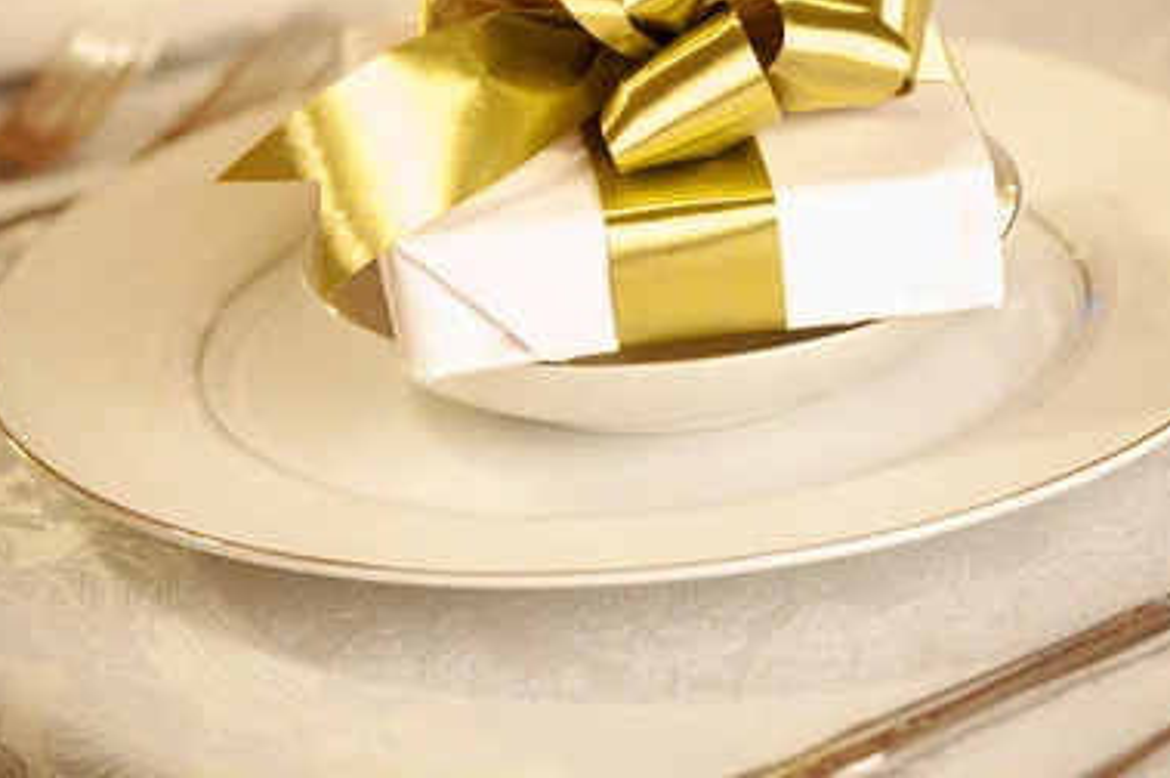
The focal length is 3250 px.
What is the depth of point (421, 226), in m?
0.58
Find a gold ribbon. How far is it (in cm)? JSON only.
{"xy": [618, 75], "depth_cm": 61.1}
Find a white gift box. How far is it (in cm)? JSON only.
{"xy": [828, 199], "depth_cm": 57.9}
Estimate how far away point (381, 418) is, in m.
0.62
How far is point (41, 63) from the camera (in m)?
0.83
